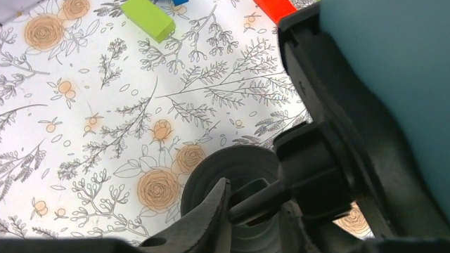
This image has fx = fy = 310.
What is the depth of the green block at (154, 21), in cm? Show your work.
Real size ≈ 5.4 cm
Edges: (128, 0), (169, 34)
Size in pixels = √((169 - 128)² + (34 - 0)²) = 53 px
Distance from the camera = focal length · real size / size in pixels = 310 · 5.4 / 53 = 31.6 cm
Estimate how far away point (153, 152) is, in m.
0.287
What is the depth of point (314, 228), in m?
0.087
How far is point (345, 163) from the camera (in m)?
0.088
